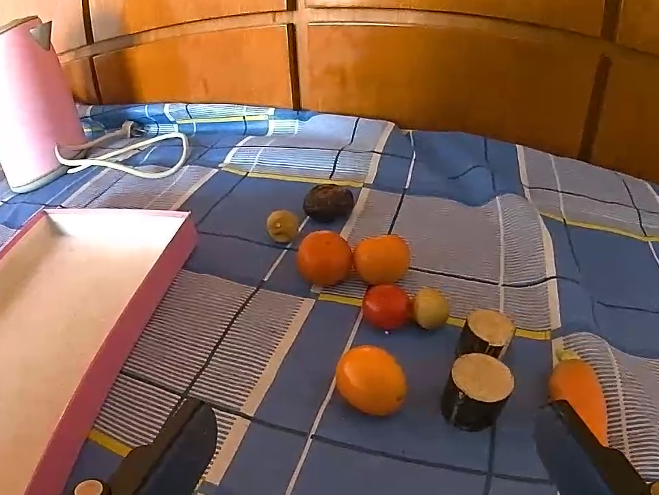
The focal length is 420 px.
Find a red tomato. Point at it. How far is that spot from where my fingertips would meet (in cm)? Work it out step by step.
Where the fingertips would meet: pixel (378, 396), depth ≈ 12.9 cm
Red tomato: pixel (386, 306), depth ≈ 26.6 cm
Forward = object depth − fingertip depth = 26.6 − 12.9 = 13.7 cm
Right of the fingertips ≈ 0.6 cm
Down from the fingertips ≈ -2.0 cm
Total distance = √(forward² + right² + down²) = √(13.7² + 0.6² + (-2.0)²) = 13.9 cm
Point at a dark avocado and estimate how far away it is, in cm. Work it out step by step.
Position in the image: (328, 202)
Opposite edges: (302, 204), (355, 204)
Apparent size = 355 − 302 = 53 px
True size ≈ 4.6 cm
Depth = focal length × true size ÷ apparent size = 420 × 4.6 ÷ 53 = 36.5 cm
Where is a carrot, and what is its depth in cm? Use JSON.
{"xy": [580, 391], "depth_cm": 20.6}
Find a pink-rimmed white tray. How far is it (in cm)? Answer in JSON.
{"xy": [139, 296], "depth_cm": 24.6}
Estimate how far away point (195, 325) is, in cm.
26.8
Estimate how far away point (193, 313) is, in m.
0.276
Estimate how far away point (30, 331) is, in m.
0.244
